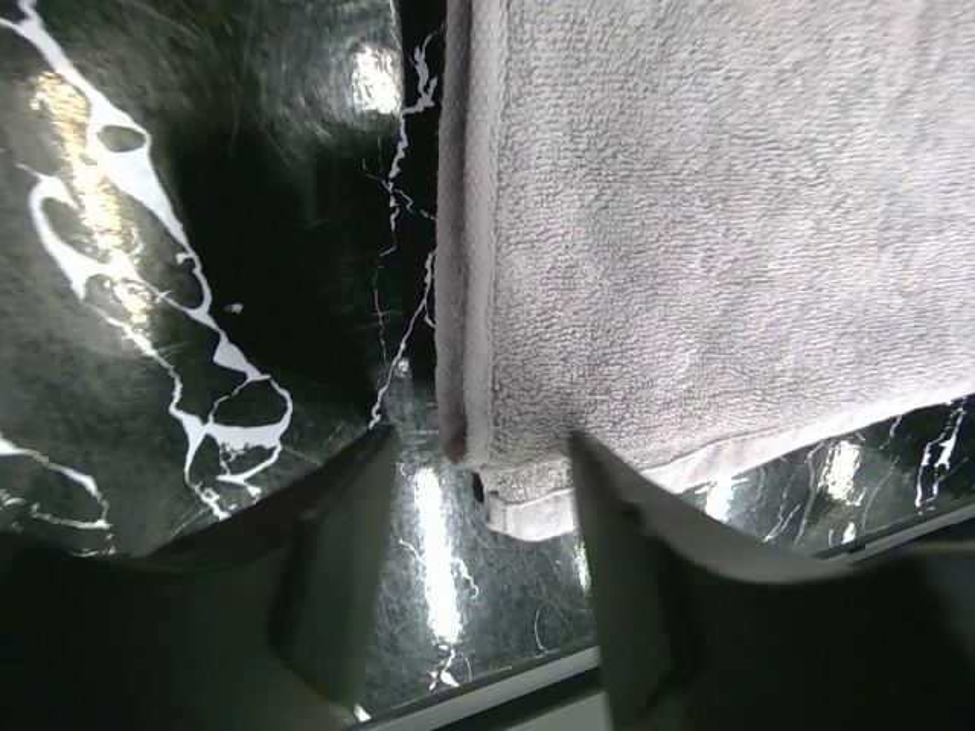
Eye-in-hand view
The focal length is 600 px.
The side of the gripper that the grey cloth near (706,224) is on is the right.
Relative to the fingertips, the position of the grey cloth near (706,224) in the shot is higher.
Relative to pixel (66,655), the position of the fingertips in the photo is higher.
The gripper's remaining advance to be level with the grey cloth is 3.0 centimeters.
